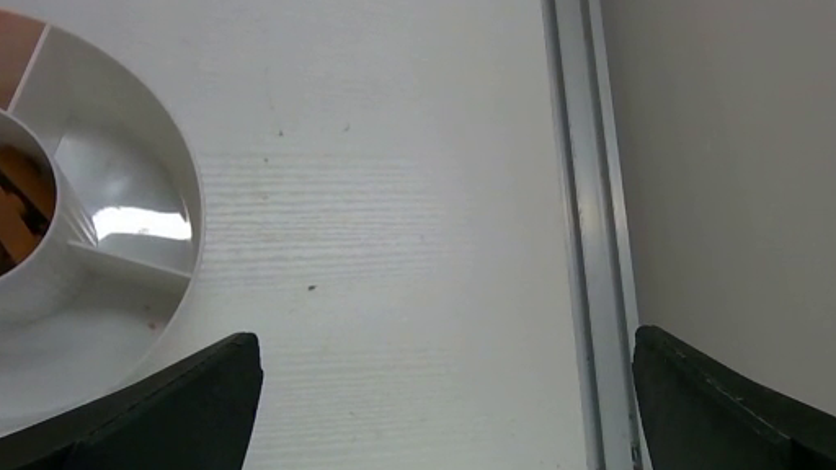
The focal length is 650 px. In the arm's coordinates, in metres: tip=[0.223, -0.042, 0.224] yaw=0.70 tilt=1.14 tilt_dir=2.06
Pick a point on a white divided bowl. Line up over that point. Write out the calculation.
White divided bowl: at (53, 335)
Going straight down, the gripper lands at: (297, 378)
Error right in the picture ≈ -0.110 m
Error up in the picture ≈ 0.017 m
Picture right, in the arm's axes = (cos(yaw), sin(yaw)) = (cos(0.70), sin(0.70)) = (0.765, 0.644)
Picture up, in the arm's axes = (-sin(yaw), cos(yaw)) = (-0.644, 0.765)
Move = error right × picture right + error up × picture up = -0.110 × (0.765, 0.644) + 0.017 × (-0.644, 0.765) = (-0.095, -0.058) m
Goal = tip + move = (0.223, -0.042) + (-0.095, -0.058) = (0.128, -0.100) m
Length of the move = √((-0.095)² + (-0.058)²) = 0.111 m
Already lined up (within 0.02 m)? 0.111 ≥ 0.02, so no
